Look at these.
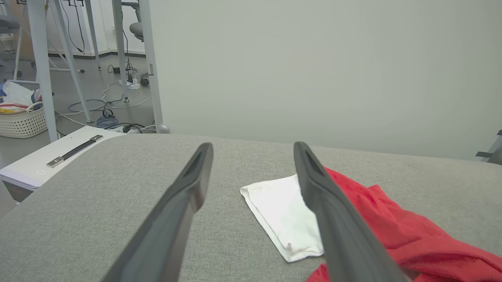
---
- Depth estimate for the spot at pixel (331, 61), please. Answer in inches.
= 22.8
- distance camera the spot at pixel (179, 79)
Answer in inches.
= 25.0
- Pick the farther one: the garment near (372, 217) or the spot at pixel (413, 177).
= spot at pixel (413, 177)
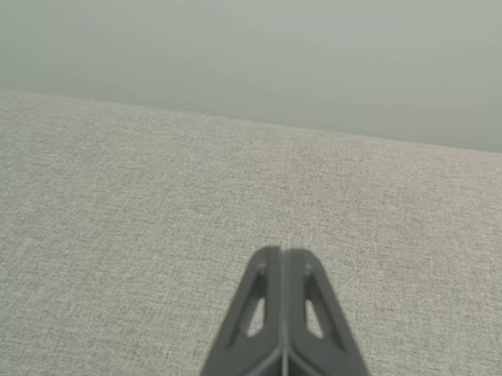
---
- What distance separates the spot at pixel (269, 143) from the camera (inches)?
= 17.0
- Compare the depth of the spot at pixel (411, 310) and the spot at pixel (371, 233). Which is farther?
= spot at pixel (371, 233)
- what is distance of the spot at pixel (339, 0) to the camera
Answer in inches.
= 23.6
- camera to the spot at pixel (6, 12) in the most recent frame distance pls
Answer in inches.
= 27.5
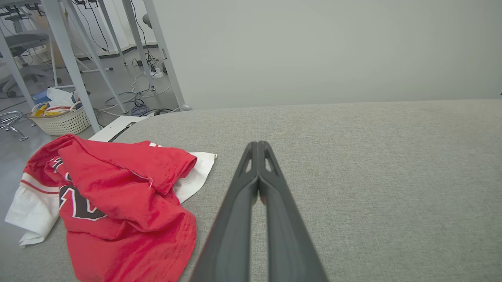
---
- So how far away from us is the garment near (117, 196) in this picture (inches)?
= 8.3
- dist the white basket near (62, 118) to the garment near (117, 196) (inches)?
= 47.8
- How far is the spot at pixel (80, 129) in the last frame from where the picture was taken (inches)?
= 43.1
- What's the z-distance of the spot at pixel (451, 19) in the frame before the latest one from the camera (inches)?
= 23.0
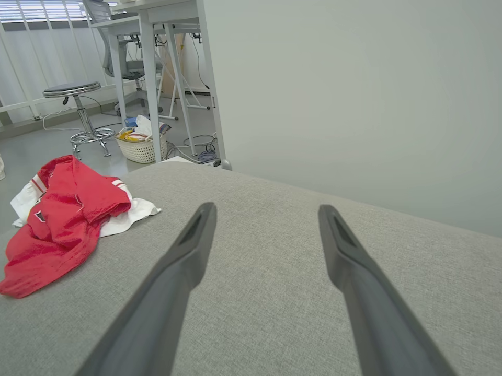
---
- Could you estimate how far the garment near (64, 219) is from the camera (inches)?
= 14.0
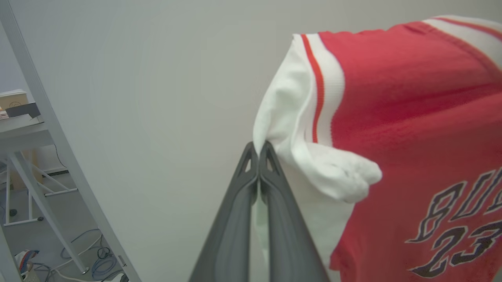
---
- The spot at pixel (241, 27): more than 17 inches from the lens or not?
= no
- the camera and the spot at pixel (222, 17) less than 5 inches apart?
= no
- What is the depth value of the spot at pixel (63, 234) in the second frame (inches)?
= 12.5
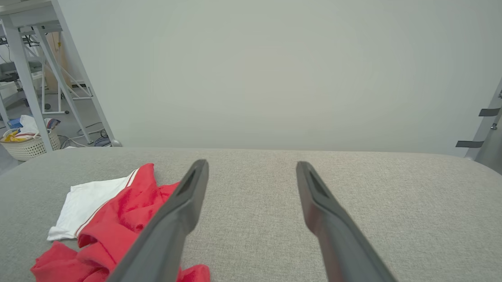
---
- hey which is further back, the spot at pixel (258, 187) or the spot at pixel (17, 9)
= spot at pixel (17, 9)
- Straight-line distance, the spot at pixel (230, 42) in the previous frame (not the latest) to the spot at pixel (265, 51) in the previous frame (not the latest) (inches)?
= 2.2
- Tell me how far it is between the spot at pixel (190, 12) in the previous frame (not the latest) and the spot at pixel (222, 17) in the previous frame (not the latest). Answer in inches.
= 1.7
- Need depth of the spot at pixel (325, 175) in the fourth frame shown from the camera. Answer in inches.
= 26.6
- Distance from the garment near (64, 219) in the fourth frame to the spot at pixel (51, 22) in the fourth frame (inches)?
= 120.6
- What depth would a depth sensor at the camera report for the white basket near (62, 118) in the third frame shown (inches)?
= 40.1
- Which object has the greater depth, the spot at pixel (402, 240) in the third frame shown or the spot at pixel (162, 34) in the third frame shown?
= spot at pixel (162, 34) in the third frame shown
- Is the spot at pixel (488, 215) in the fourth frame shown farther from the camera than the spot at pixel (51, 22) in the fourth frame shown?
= no
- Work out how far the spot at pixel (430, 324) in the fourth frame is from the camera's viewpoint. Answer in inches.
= 8.8
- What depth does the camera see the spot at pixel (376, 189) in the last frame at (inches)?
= 13.7
